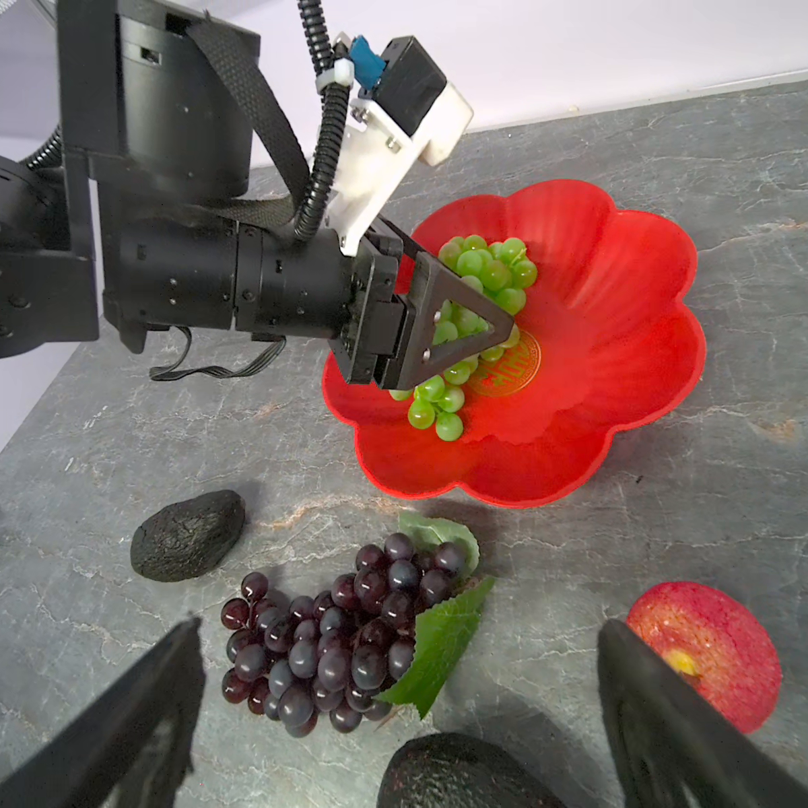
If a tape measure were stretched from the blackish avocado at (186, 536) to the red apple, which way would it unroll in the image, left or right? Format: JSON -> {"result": "right"}
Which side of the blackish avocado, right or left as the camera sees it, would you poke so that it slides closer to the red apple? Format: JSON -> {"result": "left"}
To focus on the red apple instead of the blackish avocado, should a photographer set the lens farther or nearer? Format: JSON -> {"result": "nearer"}
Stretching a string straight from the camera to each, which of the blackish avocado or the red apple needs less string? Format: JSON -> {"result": "the red apple"}
